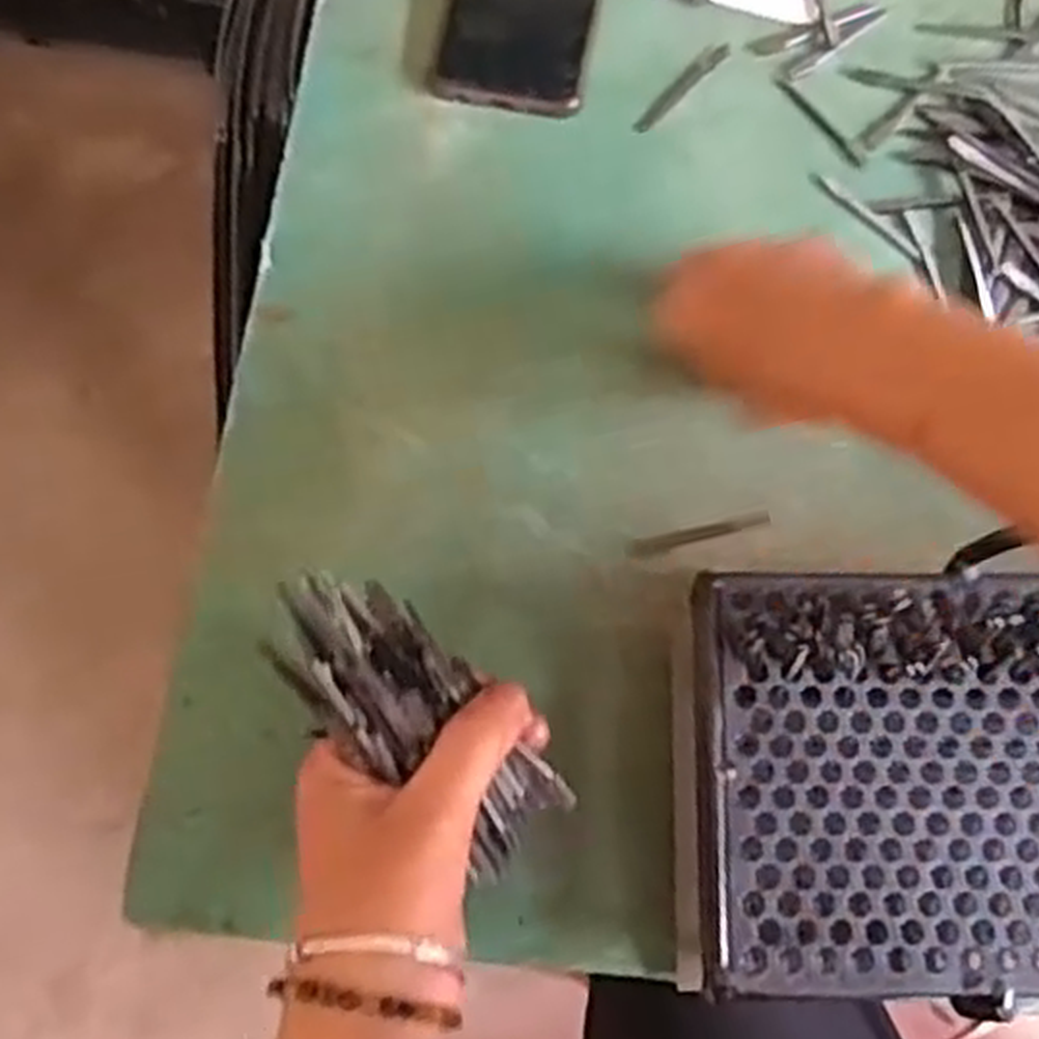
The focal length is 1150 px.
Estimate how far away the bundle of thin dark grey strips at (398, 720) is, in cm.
38.5
